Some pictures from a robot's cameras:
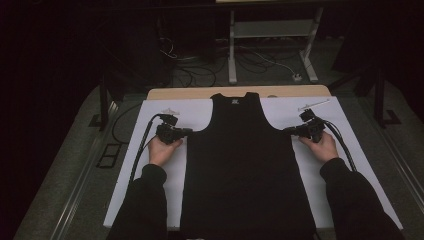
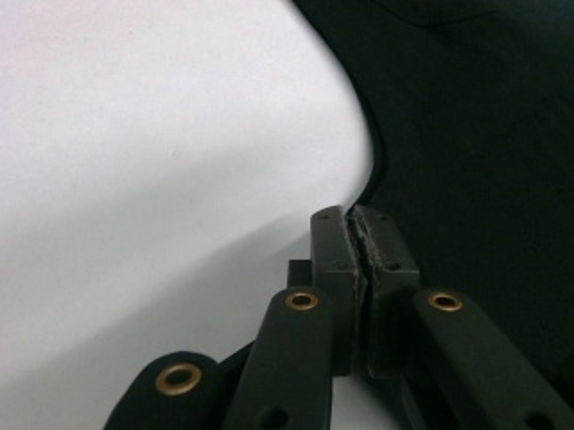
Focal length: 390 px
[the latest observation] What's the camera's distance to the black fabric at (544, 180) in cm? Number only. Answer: 16.5
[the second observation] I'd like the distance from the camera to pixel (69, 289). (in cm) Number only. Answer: 11.1
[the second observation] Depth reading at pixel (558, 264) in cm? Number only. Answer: 14.3
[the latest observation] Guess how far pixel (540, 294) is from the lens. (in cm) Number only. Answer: 13.6
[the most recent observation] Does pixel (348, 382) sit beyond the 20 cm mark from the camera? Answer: No
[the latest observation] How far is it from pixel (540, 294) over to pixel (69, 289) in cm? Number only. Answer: 15.5
